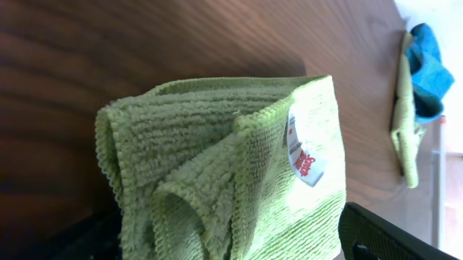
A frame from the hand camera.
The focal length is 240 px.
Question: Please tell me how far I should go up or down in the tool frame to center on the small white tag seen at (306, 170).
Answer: Up by 0.002 metres.

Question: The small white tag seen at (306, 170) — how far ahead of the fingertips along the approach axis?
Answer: 0.027 metres.

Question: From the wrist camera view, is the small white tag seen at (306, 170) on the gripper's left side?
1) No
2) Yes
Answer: 1

